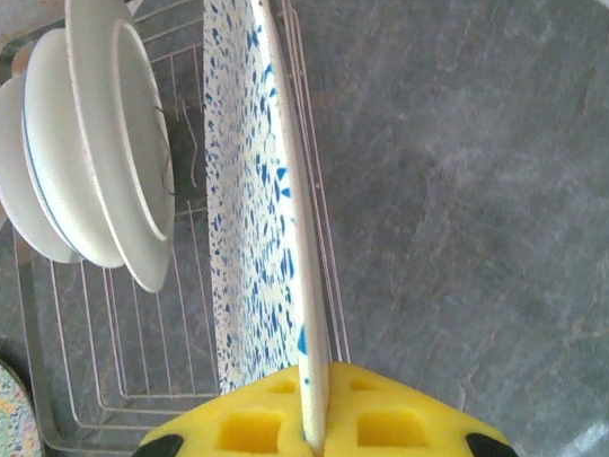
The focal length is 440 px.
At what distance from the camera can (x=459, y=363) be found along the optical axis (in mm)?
390

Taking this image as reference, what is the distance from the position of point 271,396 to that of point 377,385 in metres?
0.019

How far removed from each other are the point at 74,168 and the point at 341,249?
9.34 inches

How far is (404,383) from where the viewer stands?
409mm

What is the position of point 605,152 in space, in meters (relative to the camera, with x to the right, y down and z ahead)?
(0.242, -0.061, 0.342)

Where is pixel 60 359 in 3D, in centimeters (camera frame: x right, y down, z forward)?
(-31.4, 16.8, 57.9)

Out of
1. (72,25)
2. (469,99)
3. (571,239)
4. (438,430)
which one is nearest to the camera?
(438,430)

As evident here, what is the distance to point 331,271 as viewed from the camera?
17.07 inches

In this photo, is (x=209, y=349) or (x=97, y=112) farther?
(x=209, y=349)

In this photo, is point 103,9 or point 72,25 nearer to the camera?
point 72,25

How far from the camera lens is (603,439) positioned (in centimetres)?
34.9

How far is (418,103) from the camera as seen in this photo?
1.303 ft

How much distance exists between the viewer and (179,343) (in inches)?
19.91

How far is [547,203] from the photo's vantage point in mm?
359

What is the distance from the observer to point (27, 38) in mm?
439

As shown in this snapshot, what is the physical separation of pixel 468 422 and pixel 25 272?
48.6 centimetres

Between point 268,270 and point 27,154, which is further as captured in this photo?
point 27,154

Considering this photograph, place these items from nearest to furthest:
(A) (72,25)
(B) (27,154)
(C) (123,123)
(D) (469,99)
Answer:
(A) (72,25) < (C) (123,123) < (B) (27,154) < (D) (469,99)

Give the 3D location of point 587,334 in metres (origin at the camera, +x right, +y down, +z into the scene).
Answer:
(0.231, 0.087, 0.351)

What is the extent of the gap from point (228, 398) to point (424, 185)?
351 mm

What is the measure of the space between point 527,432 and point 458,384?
6.7cm

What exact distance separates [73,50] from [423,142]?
28.2 centimetres

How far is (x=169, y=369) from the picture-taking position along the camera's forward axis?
51.2cm
